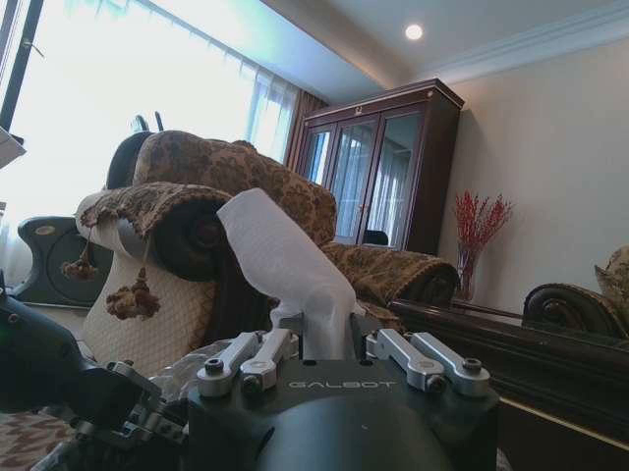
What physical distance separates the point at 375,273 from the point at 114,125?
2419 millimetres

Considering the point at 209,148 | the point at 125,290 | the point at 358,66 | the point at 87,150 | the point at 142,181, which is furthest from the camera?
the point at 358,66

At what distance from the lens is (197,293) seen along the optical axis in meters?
0.879

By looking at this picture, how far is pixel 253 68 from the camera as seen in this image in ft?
11.514

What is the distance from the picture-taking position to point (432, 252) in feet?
9.140

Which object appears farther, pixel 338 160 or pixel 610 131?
pixel 338 160

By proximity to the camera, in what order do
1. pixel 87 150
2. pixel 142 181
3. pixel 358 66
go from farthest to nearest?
1. pixel 358 66
2. pixel 87 150
3. pixel 142 181

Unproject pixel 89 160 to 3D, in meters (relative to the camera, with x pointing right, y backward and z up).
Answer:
(-1.584, -2.752, 0.567)

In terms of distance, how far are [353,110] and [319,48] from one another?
55.8cm

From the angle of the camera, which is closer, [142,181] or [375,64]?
[142,181]

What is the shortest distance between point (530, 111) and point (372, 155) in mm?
1104

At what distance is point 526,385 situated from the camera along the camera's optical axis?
49.6 centimetres

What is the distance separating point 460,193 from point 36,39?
306.8 cm

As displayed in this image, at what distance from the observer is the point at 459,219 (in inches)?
100.28

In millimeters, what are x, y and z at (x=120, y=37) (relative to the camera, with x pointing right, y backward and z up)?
(-1400, -2817, 1494)

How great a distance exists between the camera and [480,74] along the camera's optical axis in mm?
2895

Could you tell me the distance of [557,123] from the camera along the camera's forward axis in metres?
2.407

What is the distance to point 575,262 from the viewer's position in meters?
2.179

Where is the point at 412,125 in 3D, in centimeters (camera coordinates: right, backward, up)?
(75.5, -281.1, 83.6)

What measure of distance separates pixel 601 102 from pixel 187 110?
291.3 centimetres

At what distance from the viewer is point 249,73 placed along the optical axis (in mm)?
3502

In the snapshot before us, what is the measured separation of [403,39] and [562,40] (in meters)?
1.079
